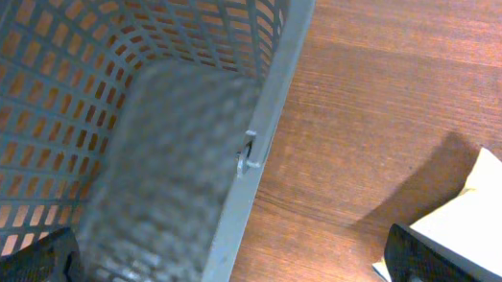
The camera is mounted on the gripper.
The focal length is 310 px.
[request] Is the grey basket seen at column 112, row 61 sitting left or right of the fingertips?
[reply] left
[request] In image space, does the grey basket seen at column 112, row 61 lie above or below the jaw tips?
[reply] above
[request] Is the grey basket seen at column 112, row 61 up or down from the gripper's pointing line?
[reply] down
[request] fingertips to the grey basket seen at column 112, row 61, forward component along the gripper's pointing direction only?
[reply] ~15.2 in
